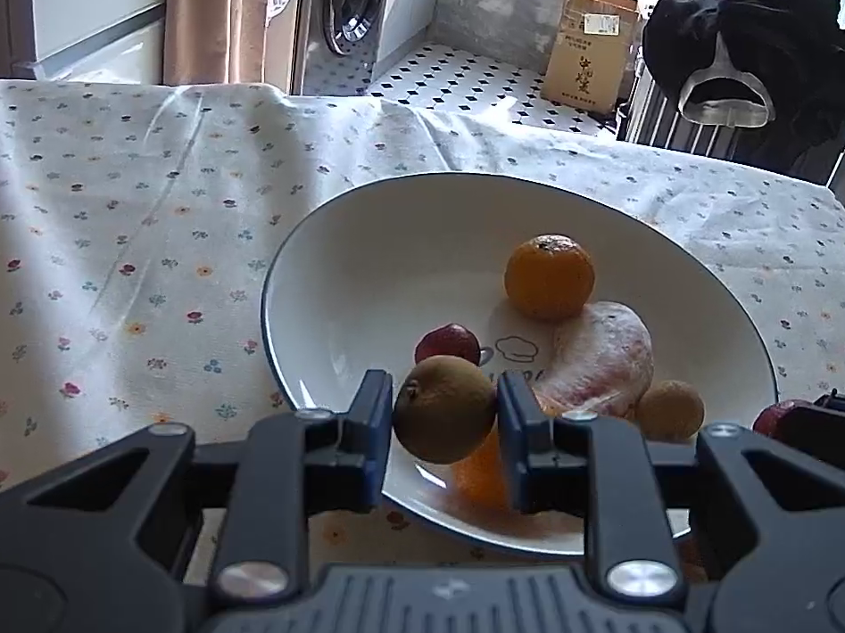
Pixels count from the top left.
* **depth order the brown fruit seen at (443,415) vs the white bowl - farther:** the white bowl
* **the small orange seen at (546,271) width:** 40 millimeters
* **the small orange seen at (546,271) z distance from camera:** 288 millimeters
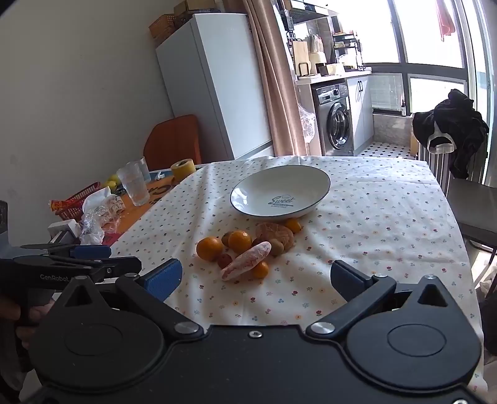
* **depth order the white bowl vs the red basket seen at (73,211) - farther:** the red basket
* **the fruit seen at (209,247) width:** 43 millimeters
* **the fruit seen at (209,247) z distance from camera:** 367 millimeters
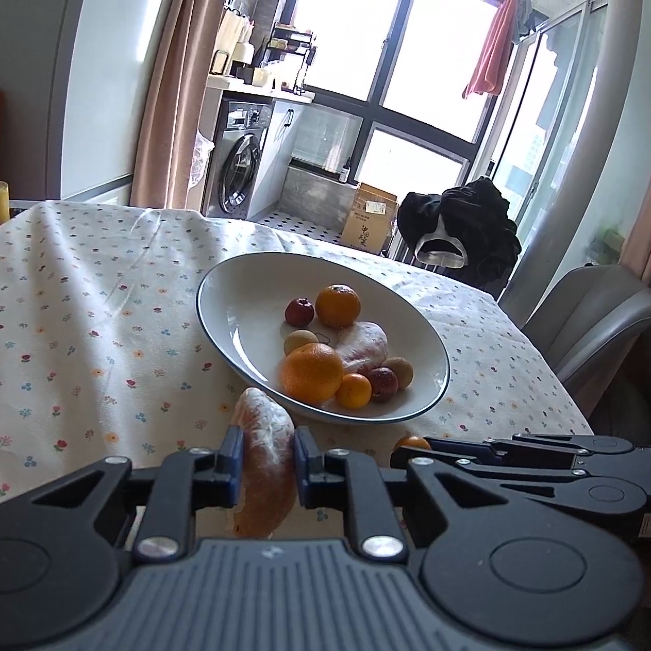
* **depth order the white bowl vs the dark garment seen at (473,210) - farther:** the dark garment
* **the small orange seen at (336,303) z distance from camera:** 328 millimeters
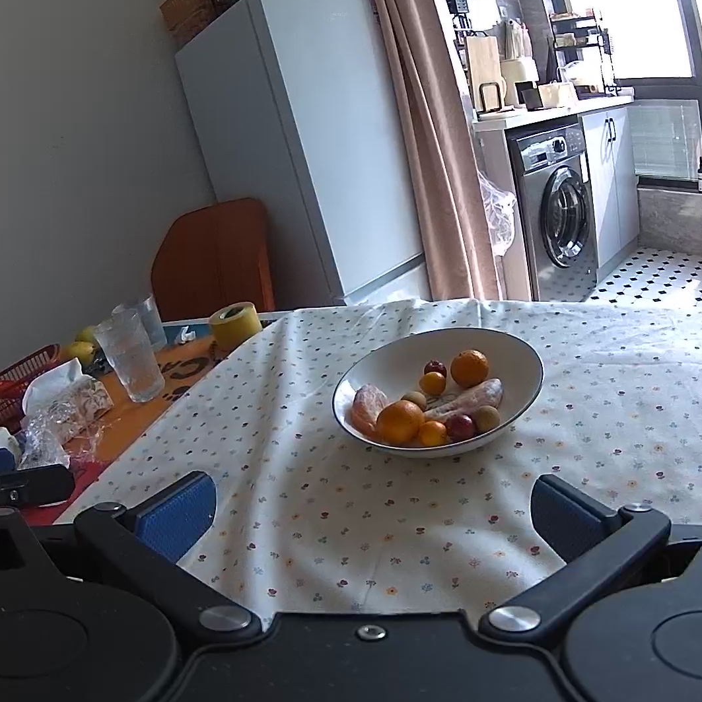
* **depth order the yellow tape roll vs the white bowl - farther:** the yellow tape roll
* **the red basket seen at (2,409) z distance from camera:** 681 millimeters
